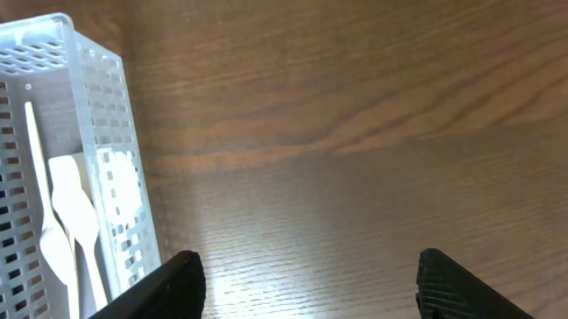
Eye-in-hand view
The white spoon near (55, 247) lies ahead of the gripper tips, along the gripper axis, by nineteen centimetres.
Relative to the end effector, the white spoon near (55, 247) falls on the left.
